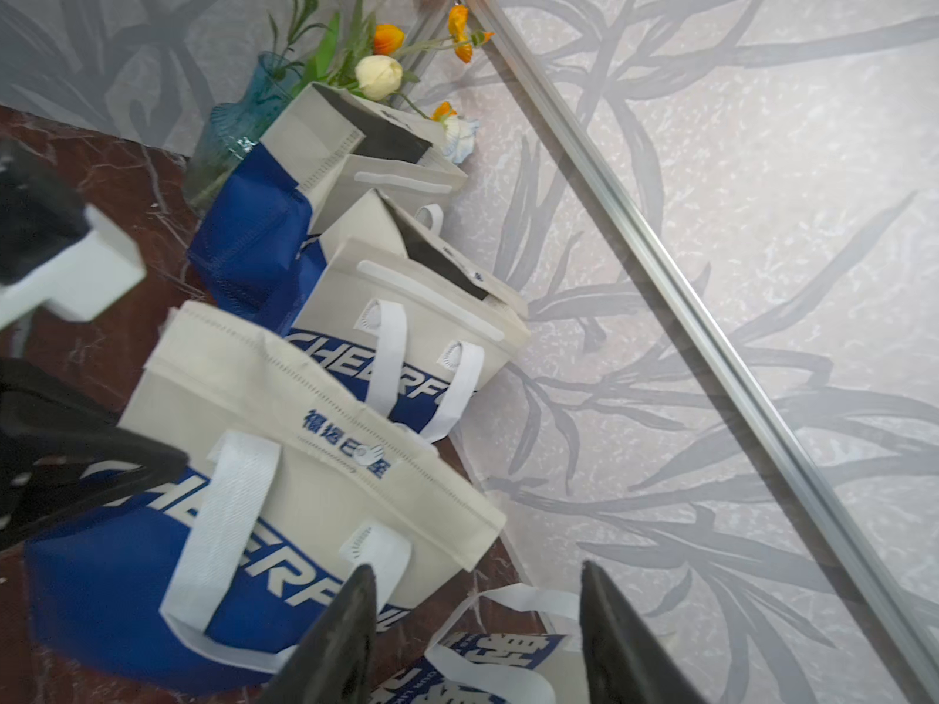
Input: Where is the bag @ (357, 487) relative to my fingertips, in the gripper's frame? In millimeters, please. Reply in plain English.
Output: You'd move 65 millimeters left, 68 millimeters down and 99 millimeters forward.
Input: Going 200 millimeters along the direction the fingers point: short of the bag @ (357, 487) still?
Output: no
